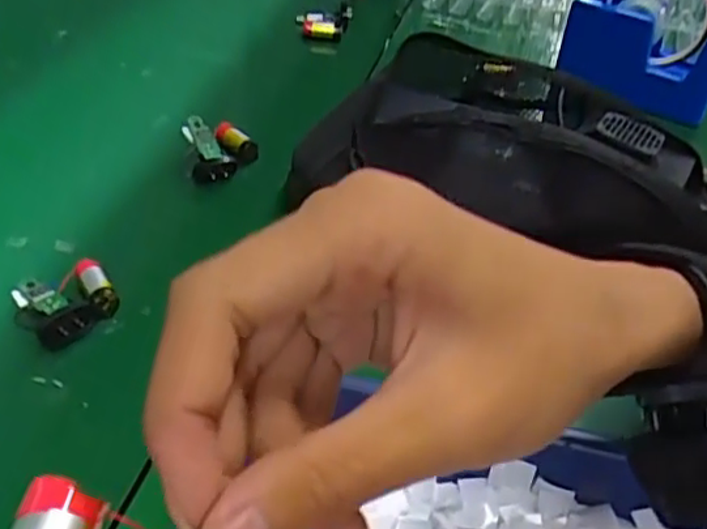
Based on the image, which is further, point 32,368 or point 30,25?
point 30,25

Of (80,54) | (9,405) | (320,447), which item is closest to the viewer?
(320,447)

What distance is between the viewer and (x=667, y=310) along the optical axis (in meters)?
0.201

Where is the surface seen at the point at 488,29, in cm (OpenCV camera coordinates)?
(13.6, -23.8, 74.1)

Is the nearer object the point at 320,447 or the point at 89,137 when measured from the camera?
the point at 320,447

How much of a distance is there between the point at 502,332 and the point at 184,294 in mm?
68

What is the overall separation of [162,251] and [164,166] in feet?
0.218

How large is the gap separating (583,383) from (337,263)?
0.068 metres

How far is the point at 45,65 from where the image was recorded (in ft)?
2.210

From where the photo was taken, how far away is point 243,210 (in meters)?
0.560

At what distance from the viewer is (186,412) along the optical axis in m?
0.142

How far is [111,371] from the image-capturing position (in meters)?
0.409

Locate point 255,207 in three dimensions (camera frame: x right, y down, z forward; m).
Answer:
(-0.075, -0.044, 0.561)

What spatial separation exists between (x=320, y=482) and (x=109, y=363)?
293 mm

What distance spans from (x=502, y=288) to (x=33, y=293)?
33.6cm

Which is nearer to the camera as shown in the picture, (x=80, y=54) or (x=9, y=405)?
(x=9, y=405)

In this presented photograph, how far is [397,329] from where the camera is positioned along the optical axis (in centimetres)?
16.2

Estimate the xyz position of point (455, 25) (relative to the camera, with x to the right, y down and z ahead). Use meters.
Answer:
(0.103, -0.240, 0.738)

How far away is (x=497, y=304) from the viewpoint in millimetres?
161

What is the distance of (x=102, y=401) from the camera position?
398 millimetres

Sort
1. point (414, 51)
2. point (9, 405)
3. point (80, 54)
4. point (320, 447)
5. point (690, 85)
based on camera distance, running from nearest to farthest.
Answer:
point (320, 447)
point (9, 405)
point (414, 51)
point (690, 85)
point (80, 54)

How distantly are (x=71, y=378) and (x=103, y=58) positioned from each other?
371 mm

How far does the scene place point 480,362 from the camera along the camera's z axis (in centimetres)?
15.9
